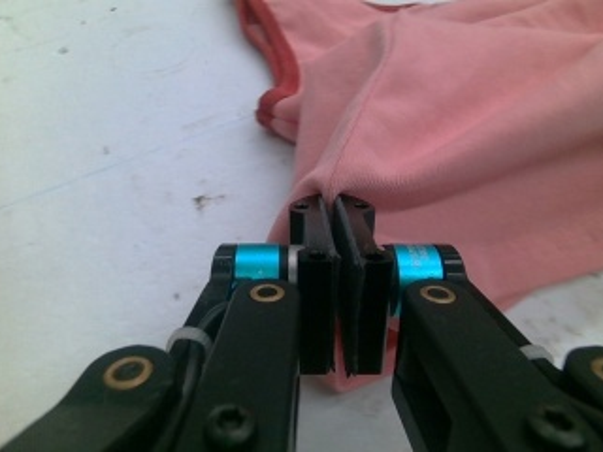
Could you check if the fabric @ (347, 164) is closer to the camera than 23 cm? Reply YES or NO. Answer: YES.
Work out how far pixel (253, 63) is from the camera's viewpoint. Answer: 23.1 cm.
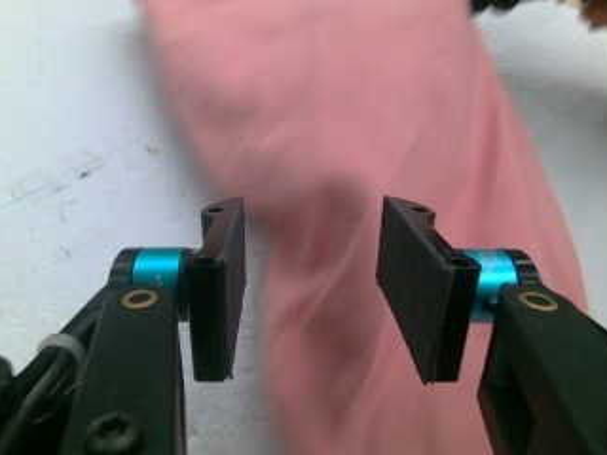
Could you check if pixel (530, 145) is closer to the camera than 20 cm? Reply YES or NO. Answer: NO.
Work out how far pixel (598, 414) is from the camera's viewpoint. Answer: 5.2 cm.
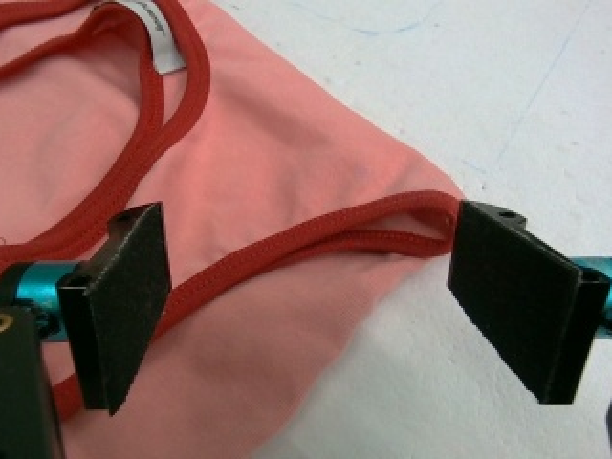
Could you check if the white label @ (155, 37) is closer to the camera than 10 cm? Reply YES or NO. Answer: NO.
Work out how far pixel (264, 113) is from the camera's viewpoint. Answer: 17.2 cm.
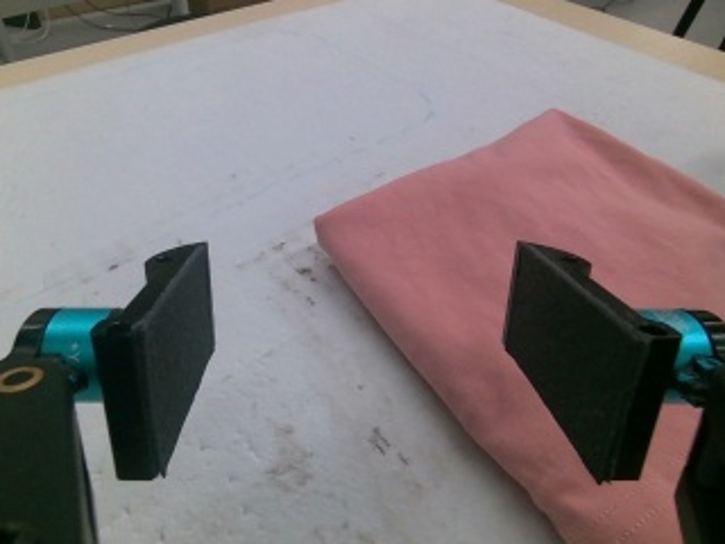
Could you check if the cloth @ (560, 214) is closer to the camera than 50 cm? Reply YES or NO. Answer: YES.
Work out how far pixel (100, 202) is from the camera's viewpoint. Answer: 23.9 cm.
